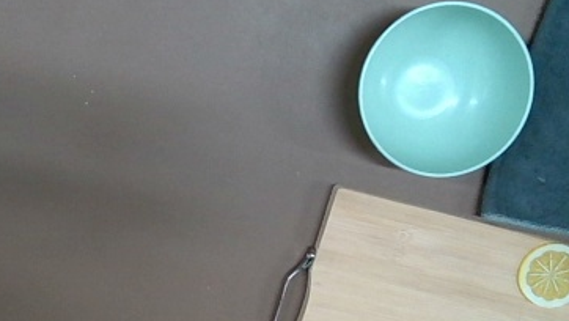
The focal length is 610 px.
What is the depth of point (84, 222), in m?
0.541
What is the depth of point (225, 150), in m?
0.527
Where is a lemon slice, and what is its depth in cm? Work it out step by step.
Location: (550, 273)
Opposite edges: (551, 244), (551, 307)
Size in the image = 307 - 244 = 63 px
Actual size: about 5.8 cm
Depth = focal length * actual size / size in the image = 610 * 5.8 / 63 = 56.2 cm
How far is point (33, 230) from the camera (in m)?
0.544
